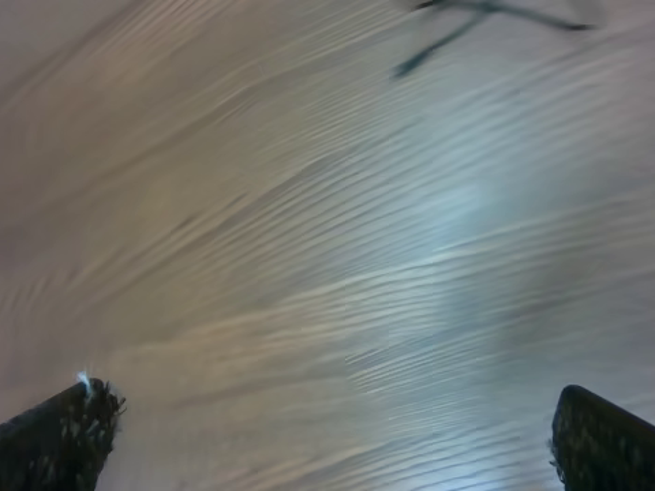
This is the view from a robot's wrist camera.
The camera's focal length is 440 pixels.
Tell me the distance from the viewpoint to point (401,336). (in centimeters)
42.0cm
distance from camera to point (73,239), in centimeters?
56.3cm
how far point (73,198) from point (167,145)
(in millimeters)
157mm
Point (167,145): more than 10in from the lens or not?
Yes
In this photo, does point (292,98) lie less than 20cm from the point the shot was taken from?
No
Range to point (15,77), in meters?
0.583m
